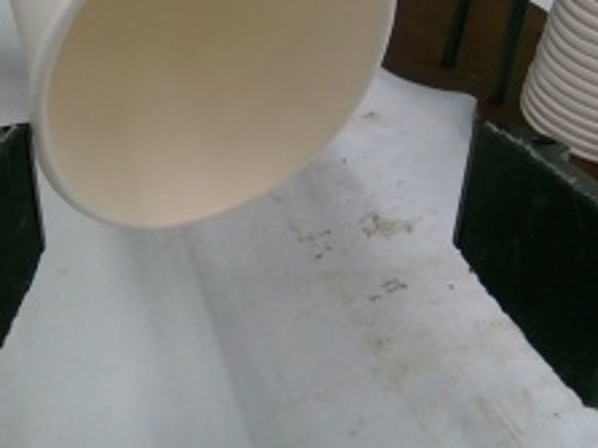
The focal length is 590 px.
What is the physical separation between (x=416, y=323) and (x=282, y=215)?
7.1 cm

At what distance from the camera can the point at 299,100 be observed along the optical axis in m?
0.149

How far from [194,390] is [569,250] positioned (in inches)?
5.54

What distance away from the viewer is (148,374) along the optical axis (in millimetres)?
199

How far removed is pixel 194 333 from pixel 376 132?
14.1 cm

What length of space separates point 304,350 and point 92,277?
8.9cm

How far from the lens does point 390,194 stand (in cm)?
26.5

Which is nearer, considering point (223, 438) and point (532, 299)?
point (532, 299)

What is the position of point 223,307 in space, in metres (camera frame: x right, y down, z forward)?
(-0.029, 0.031, 0.220)

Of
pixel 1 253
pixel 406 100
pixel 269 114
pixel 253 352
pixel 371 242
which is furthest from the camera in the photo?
pixel 406 100

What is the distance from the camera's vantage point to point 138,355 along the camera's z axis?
204 millimetres

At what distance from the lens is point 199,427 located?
0.188m

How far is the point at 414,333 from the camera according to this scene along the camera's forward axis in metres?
0.216

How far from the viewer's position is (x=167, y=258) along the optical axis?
0.771 feet

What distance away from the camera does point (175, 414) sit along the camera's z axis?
19.0 centimetres

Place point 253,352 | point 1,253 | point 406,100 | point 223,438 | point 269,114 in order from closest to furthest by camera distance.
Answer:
point 1,253 → point 269,114 → point 223,438 → point 253,352 → point 406,100

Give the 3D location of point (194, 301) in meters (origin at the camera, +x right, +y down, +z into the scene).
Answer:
(-0.040, 0.030, 0.221)

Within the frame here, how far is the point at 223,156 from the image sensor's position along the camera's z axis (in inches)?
5.96

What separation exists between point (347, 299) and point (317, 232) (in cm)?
3.5

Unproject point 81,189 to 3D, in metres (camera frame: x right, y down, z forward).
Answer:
(-0.049, -0.008, 0.125)

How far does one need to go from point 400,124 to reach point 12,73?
0.230 metres

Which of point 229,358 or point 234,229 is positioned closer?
point 229,358

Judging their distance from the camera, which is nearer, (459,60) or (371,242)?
(371,242)
